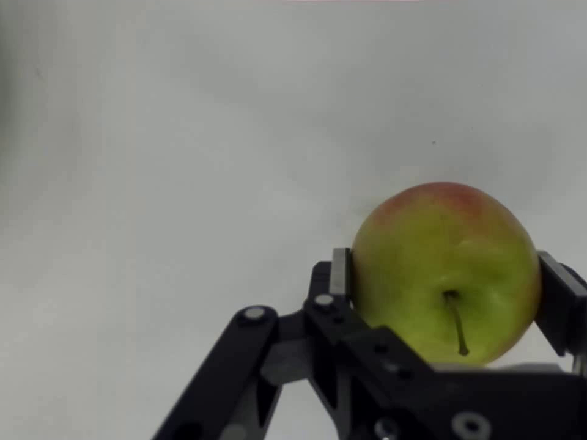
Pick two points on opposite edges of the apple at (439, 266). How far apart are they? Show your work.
True span ≈ 6.7 cm
Endpoints: (365, 219), (530, 324)
Span in the image = √((530 - 365)² + (324 - 219)²) = 196 px
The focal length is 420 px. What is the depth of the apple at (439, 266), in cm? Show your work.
Depth = focal length · true span / span in the image = 420 · 6.7 / 196 = 14.4 cm
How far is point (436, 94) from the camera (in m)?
0.18
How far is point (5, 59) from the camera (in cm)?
17.0
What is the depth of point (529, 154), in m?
0.19
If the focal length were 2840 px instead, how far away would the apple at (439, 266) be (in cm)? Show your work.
Depth = focal length · true span / span in the image = 2840 · 6.7 / 196 = 97.1 cm
